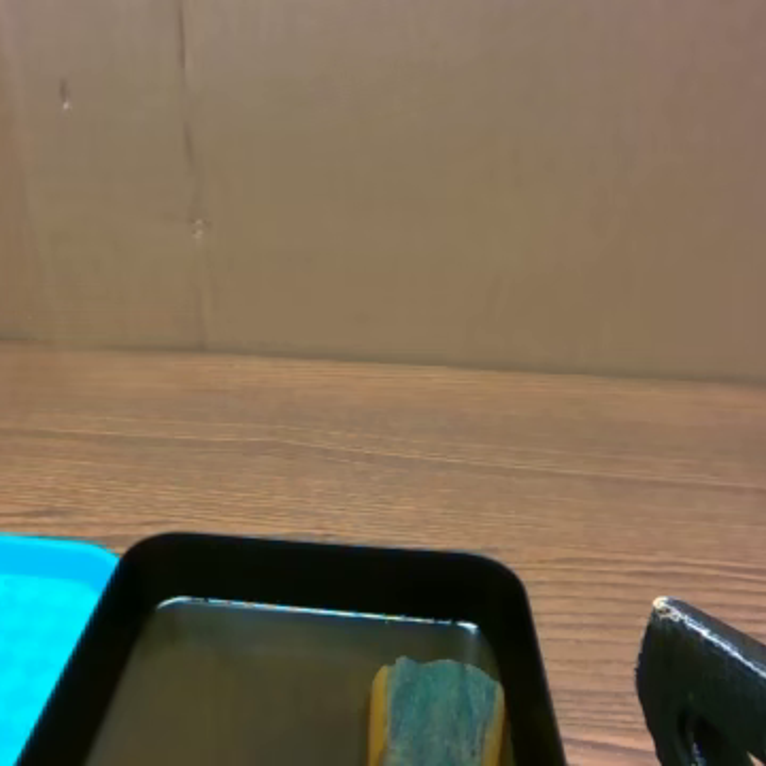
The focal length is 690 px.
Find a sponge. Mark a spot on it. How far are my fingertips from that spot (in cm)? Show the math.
Where the fingertips would meet: pixel (302, 634), depth ≈ 9.5 cm
Sponge: pixel (435, 711), depth ≈ 26.3 cm
Ahead = object depth − fingertip depth = 26.3 − 9.5 = 16.8 cm
Right of the fingertips ≈ 5.0 cm
Down from the fingertips ≈ 9.2 cm
Total distance = √(ahead² + right² + down²) = √(16.8² + 5.0² + 9.2²) = 19.8 cm
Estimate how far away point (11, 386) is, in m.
0.59
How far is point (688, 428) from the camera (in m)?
0.54
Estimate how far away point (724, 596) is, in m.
0.37
